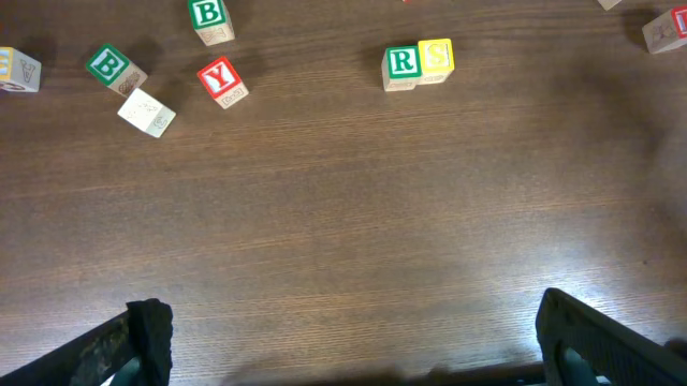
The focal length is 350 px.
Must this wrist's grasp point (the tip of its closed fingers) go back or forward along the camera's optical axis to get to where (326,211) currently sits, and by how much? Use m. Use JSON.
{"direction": "forward", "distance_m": 0.240}

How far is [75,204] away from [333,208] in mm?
246

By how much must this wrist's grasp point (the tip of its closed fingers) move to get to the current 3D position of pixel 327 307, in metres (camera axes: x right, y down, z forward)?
(-0.015, 0.073, 0.234)

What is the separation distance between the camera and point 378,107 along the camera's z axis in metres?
0.344

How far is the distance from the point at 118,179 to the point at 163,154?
0.049 meters

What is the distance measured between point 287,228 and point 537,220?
0.244 metres

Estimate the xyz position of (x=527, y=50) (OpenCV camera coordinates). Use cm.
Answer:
(18.6, -14.5, 35.2)

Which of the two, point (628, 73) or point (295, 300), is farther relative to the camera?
point (628, 73)

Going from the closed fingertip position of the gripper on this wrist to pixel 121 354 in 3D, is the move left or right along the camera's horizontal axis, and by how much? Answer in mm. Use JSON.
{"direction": "left", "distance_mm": 45}

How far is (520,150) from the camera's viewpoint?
34.4 cm

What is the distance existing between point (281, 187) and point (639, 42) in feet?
1.292

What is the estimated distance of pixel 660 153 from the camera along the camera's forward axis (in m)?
0.348

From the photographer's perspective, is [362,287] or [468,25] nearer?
[362,287]

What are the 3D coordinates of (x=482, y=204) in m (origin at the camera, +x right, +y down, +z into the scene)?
(0.134, 0.010, 0.340)

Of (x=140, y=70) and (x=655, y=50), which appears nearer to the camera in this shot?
(x=140, y=70)

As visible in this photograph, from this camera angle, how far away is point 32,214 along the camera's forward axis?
32.8 cm

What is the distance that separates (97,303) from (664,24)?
603 millimetres

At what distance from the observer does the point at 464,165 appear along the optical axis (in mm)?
342

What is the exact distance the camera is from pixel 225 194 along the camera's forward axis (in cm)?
33.4

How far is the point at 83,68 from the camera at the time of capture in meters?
0.340

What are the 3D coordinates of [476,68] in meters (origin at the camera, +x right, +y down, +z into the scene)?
(0.132, -0.127, 0.349)

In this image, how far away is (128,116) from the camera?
306mm

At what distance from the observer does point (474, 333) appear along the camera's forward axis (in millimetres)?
330

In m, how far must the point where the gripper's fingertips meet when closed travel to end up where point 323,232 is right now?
0.239

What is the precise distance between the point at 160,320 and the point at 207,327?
0.272m
